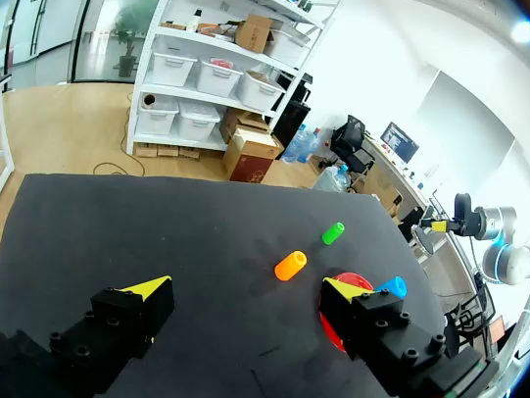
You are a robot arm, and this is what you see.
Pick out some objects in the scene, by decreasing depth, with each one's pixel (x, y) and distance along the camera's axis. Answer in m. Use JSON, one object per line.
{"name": "black office chair", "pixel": [348, 139], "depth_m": 2.452}
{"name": "large plastic water bottle", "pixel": [313, 142], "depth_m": 2.415}
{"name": "computer monitor", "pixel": [399, 142], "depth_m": 2.390}
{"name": "large plastic water bottle", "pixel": [295, 146], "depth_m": 2.382}
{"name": "large plastic water bottle", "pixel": [334, 178], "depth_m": 1.933}
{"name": "white metal shelf", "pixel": [215, 141], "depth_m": 1.707}
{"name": "cardboard box", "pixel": [233, 119], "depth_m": 1.678}
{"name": "cardboard box", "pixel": [249, 156], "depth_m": 1.635}
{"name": "cardboard box", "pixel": [163, 150], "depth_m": 1.474}
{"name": "white plastic storage bin", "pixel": [198, 121], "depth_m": 1.473}
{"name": "white plastic storage bin", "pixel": [256, 90], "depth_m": 1.426}
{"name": "white plastic storage bin", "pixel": [158, 119], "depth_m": 1.347}
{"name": "white plastic storage bin", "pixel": [213, 78], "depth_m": 1.297}
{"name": "white plastic storage bin", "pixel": [285, 47], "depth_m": 1.273}
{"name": "white metal shelf", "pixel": [189, 91], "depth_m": 1.265}
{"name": "cardboard box", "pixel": [253, 34], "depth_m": 1.133}
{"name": "white plastic storage bin", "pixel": [171, 69], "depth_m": 1.127}
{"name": "white metal shelf", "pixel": [201, 37], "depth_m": 0.982}
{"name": "orange plastic cup", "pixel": [294, 262], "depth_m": 0.314}

